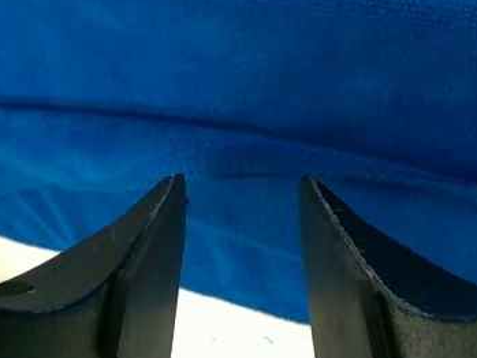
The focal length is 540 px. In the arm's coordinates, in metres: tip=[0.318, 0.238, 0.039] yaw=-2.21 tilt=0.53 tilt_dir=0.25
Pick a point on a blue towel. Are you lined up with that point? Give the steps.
Blue towel: pixel (3, 92)
Spot straight below the gripper: (270, 149)
Error right in the image: about -0.108 m
Error up in the image: about -0.003 m
Image right, in the arm's axes = (cos(yaw), sin(yaw)) = (cos(-2.21), sin(-2.21)) = (-0.597, -0.803)
Image up, in the arm's axes = (-sin(yaw), cos(yaw)) = (0.803, -0.597)
Move = error right * image right + error up * image up = -0.108 * (-0.597, -0.803) + (-0.003) * (0.803, -0.597) = (0.062, 0.089) m
Goal = tip + move = (0.318, 0.238) + (0.062, 0.089) = (0.380, 0.327) m
Distance to move = sqrt(0.062^2 + 0.089^2) = 0.108 m
Lined up (within 0.02 m)? 0.108 >= 0.02, so no
